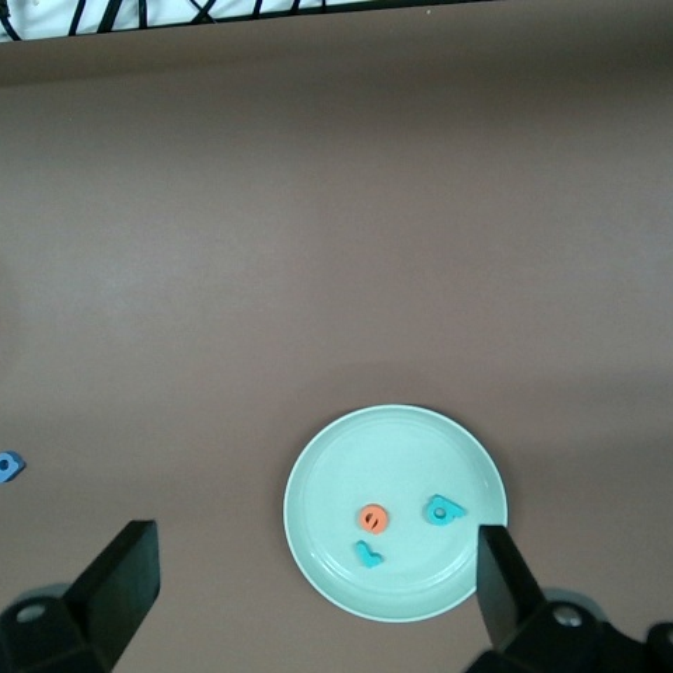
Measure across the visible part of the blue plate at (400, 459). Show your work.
Physical size: about 19.7 cm
Opposite edges: (346, 608), (437, 414)
Size in the image = sqrt((437 - 346)^2 + (608 - 414)^2) = 214 px
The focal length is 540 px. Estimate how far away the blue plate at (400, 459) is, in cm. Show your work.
Depth = focal length * physical size / size in the image = 540 * 19.7 / 214 = 49.7 cm
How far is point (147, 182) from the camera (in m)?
0.50
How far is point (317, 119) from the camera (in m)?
0.49
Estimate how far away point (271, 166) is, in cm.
49.4
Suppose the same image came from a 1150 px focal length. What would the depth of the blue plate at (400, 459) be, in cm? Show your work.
Depth = focal length * physical size / size in the image = 1150 * 19.7 / 214 = 105.9 cm
